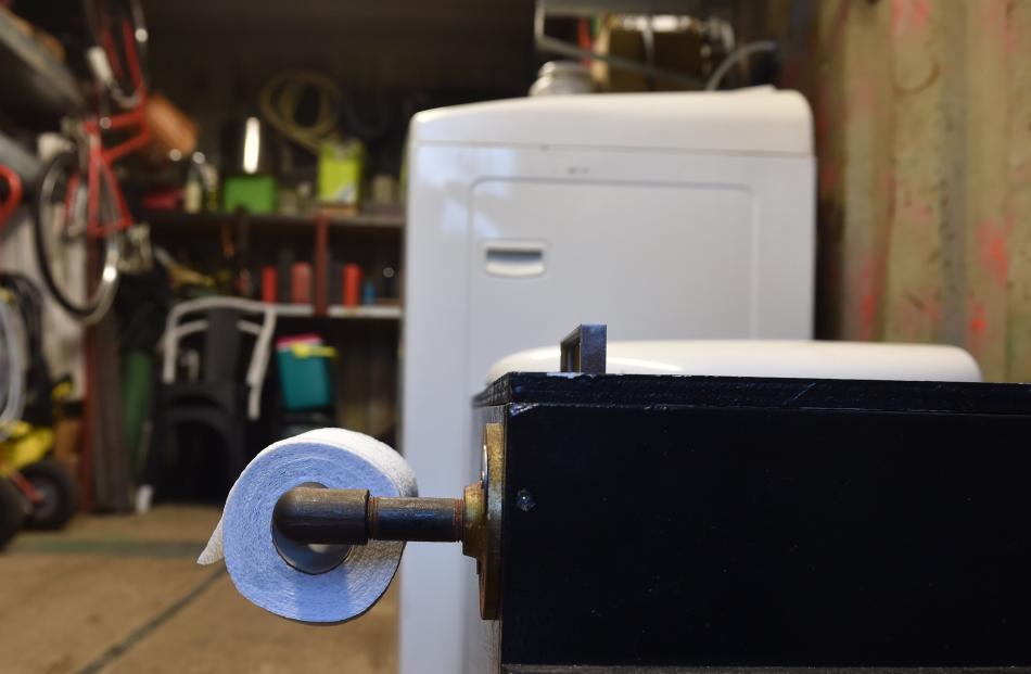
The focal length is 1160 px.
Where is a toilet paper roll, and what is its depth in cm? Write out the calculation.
Pixel: (258, 533)
Endpoints: (261, 605), (365, 435)
Apparent size = sqrt((365 - 261)**2 + (605 - 435)**2) = 199 px
True size ~ 11.3 cm
Depth = focal length * true size / apparent size = 1160 * 11.3 / 199 = 65.9 cm
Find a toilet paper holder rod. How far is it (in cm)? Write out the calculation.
Pixel: (409, 517)
Endpoints: (272, 514), (500, 519)
Apparent size = sqrt((500 - 272)**2 + (519 - 514)**2) = 228 px
True size ~ 12.7 cm
Depth = focal length * true size / apparent size = 1160 * 12.7 / 228 = 64.6 cm
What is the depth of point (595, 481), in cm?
63.9
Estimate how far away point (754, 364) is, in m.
0.72
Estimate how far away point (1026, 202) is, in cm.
79.9
